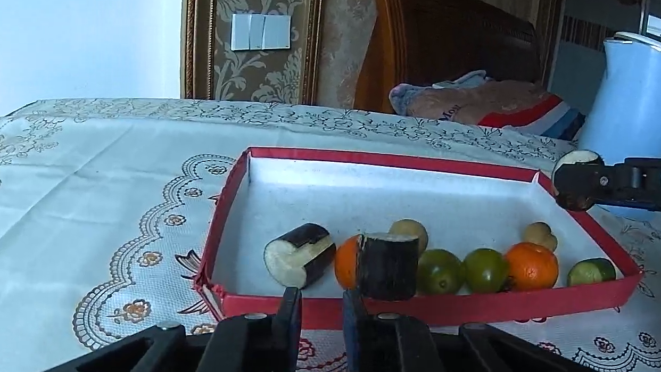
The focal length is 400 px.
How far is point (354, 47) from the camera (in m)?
1.246
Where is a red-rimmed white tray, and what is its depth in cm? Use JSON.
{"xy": [469, 206], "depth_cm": 37.2}
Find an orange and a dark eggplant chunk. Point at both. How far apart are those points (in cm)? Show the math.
Orange: at (534, 266), depth ≈ 24.6 cm
Dark eggplant chunk: at (297, 259), depth ≈ 23.7 cm
Difference in the image plane ≈ 16.2 cm
Depth difference = 24.6 - 23.7 = 0.9 cm
Distance = √(difference in the image plane² + depth difference²) = √(16.2² + 0.9²) = 16.2 cm
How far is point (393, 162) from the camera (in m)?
0.381
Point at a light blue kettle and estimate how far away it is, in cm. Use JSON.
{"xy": [634, 117], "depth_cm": 37.9}
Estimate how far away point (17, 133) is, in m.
0.448
